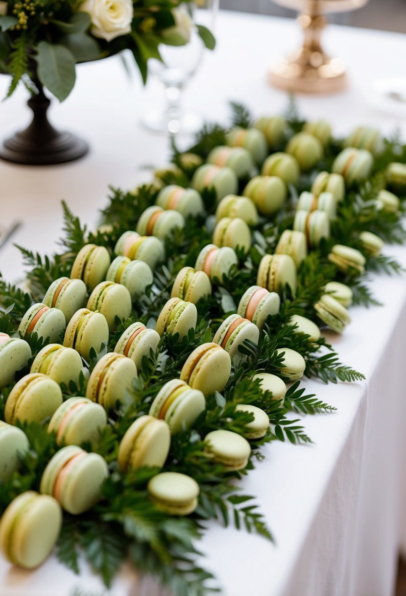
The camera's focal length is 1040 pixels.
the small green leaf at (56, 69) est. width: 4 cm
length (the small green leaf at (56, 69)): 6 cm
the white rose at (179, 27) / the small green leaf at (56, 69) distance: 20 cm
Euclidean the macaron at (74, 479)–the pink cream filling at (65, 474): 1 cm
the pink cream filling at (65, 474) measured length: 4 cm
